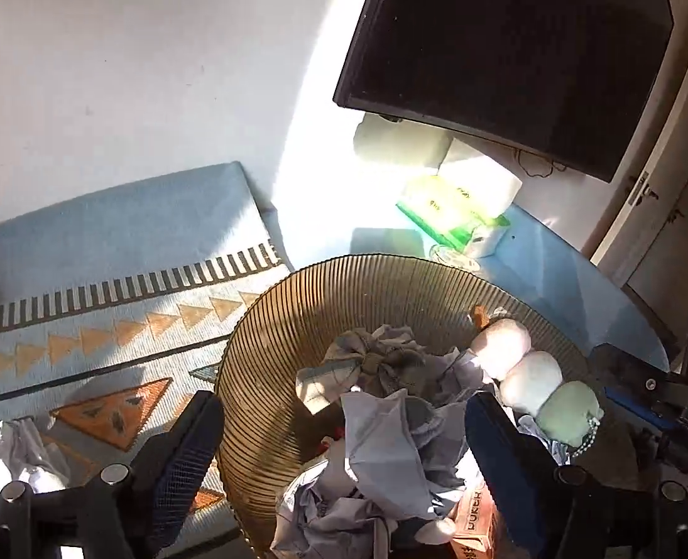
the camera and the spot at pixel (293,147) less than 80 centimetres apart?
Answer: yes
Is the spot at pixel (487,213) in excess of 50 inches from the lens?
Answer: no
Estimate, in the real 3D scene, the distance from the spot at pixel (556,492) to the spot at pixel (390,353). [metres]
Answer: About 0.167 metres, straight-line.
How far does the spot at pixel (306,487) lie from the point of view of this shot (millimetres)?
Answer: Close to 148 millimetres.
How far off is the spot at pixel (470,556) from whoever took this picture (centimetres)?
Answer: Its depth is about 15.9 centimetres.
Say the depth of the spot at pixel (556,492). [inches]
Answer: Depth: 2.5 inches.
